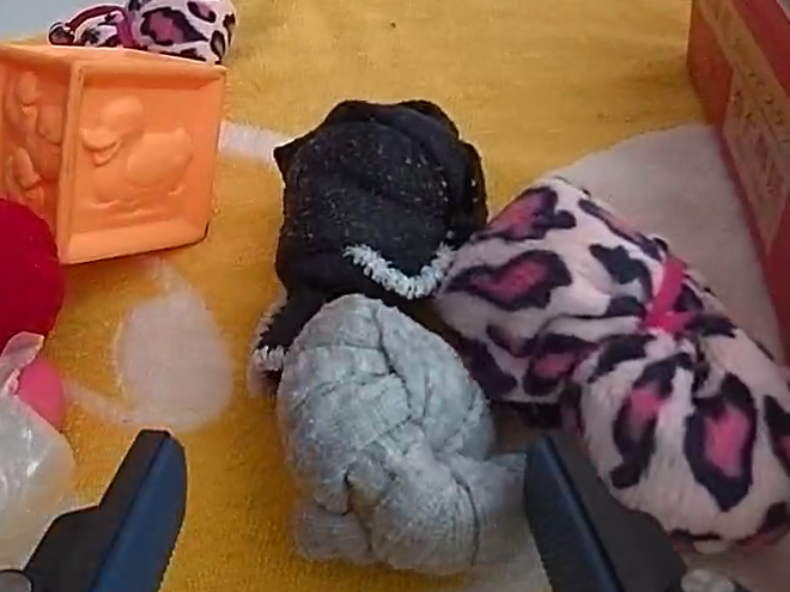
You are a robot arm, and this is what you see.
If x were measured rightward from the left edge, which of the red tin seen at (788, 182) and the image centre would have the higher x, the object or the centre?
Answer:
the object
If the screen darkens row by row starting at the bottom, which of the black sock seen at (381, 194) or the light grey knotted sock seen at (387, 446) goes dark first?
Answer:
the light grey knotted sock
